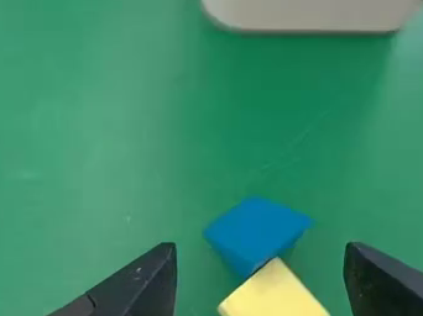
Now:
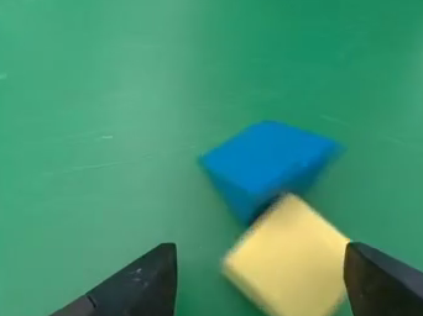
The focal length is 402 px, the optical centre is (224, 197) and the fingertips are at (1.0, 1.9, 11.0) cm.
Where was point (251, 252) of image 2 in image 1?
[244, 302]
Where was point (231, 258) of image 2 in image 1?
[227, 302]
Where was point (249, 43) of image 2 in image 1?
[230, 140]
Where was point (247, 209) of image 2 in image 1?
[242, 269]
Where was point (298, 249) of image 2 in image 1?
[277, 301]
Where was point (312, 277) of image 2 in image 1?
out of view
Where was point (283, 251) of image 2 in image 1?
[267, 301]
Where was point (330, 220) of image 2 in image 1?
[302, 281]
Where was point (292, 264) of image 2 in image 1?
[272, 312]
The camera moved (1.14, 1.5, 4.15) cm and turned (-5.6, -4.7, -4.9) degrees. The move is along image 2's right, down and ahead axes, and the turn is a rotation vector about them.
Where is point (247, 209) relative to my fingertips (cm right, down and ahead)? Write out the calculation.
In image 1: (242, 269)
Lens distortion: small
Corrected for the turn = (242, 269) rotated by (5.6, 4.7, 4.9) degrees = (270, 232)
Parallax in x = 270 - 247 = 23 px
Pixels from centre = 270 - 224 = 46 px
Depth = (focal length * move right - pixels from centre * move ahead) / parallax = (402 * 1.14 - 46 * 4.15) / 23 = (458.28 - 190.9) / 23 = 267.38 / 23 = 11.6 cm
Right of the camera = (x - centre x) * depth / focal length = (247 - 224) * 11.6 / 402 = 0.7 cm
Down from the camera = (y - centre y) * depth / focal length = (209 - 197) * 11.6 / 402 = 0.3 cm
From the fingertips = (right, down, depth) - fingertips = (0.7, 0.3, 11.6) - (1.0, 1.9, 11.0) = (-0.3, -1.6, 0.6) cm
Between the fingers? maybe
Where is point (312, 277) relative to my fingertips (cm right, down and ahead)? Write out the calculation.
In image 1: out of view, so can't triangulate
Estimated depth ≈ 11.2 cm
Right of the camera = (x - centre x) * depth / focal length = (312 - 224) * 11.2 / 402 = 2.5 cm
Down from the camera = (y - centre y) * depth / focal length = (277 - 197) * 11.2 / 402 = 2.2 cm
From the fingertips = (right, down, depth) - fingertips = (2.5, 2.2, 11.2) - (1.0, 1.9, 11.0) = (1.5, 0.3, 0.2) cm
Between the fingers? yes
